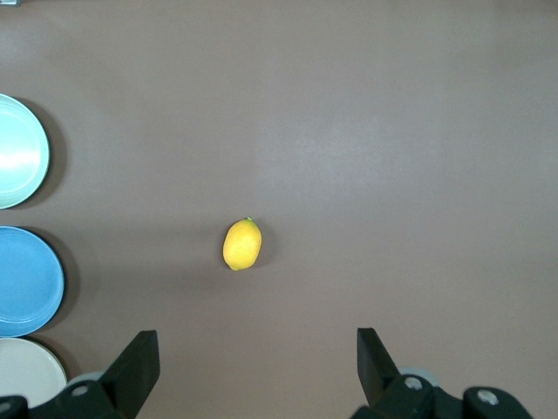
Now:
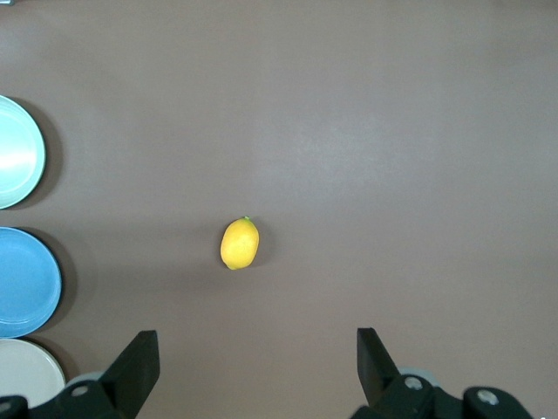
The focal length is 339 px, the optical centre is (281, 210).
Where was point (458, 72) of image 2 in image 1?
[460, 75]
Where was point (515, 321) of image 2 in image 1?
[516, 323]
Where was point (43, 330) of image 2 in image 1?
[45, 329]
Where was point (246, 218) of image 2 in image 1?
[249, 219]
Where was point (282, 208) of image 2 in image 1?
[284, 209]
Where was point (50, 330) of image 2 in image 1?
[52, 329]
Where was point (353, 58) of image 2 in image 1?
[356, 60]
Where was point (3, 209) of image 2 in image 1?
[6, 208]
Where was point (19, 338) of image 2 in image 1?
[21, 337]
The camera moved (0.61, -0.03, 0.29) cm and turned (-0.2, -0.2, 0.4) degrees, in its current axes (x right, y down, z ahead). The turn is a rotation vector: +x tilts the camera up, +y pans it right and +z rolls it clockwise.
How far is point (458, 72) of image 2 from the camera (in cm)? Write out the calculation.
Match in image 1: (460, 75)
Lens distortion: small
Without the rotation = (460, 75) rotated by (0.2, 0.2, -0.4) degrees = (461, 72)
Disparity in x = 461 - 458 = 3 px, too small to triangulate
Depth by eye ≈ 59.9 cm
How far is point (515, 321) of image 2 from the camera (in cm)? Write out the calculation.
Match in image 1: (516, 323)
Lens distortion: small
Without the rotation = (516, 323) rotated by (0.2, 0.2, -0.4) degrees = (518, 320)
Disparity in x = 518 - 515 = 3 px, too small to triangulate
Depth by eye ≈ 63.9 cm
